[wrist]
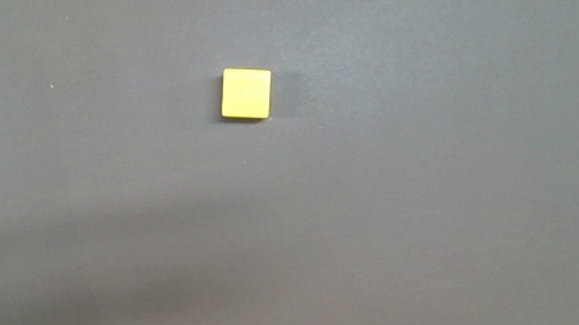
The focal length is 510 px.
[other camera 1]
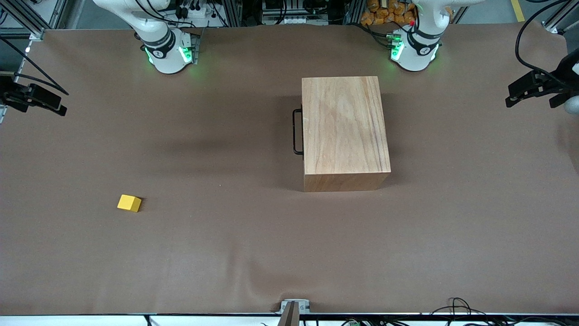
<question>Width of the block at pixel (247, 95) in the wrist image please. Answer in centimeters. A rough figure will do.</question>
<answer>The block at pixel (247, 95) in the wrist image is roughly 5 centimetres across.</answer>
